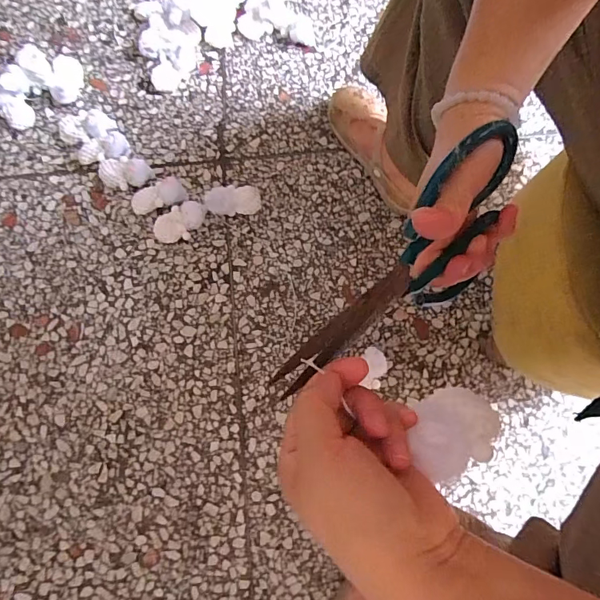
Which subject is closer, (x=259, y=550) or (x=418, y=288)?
(x=418, y=288)

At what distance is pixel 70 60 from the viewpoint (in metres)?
0.739

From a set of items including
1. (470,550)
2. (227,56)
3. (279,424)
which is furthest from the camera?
(227,56)

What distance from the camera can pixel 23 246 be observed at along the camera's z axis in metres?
0.667

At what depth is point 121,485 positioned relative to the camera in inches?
23.14

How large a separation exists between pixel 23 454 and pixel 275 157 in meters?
0.587

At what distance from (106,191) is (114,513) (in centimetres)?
48.6

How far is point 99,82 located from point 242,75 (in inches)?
9.82

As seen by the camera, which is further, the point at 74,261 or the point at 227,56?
the point at 227,56

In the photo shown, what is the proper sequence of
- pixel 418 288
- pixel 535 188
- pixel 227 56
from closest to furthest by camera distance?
pixel 418 288 → pixel 535 188 → pixel 227 56

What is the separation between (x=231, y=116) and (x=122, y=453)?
56.5cm

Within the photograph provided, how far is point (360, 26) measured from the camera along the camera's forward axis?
0.785m

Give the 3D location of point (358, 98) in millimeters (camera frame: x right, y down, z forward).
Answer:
(95, -331, 694)

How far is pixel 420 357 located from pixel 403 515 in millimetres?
478

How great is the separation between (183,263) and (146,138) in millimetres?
234

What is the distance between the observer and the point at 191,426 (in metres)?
0.606

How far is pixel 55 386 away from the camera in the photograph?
0.617m

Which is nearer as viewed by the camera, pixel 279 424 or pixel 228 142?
pixel 279 424

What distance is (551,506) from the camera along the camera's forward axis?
59.4 cm

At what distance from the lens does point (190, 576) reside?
0.564 meters

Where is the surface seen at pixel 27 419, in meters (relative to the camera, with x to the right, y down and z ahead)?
(-0.390, 0.171, 0.604)

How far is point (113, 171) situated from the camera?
26.58 inches

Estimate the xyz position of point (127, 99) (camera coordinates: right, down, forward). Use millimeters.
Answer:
(-299, -349, 733)
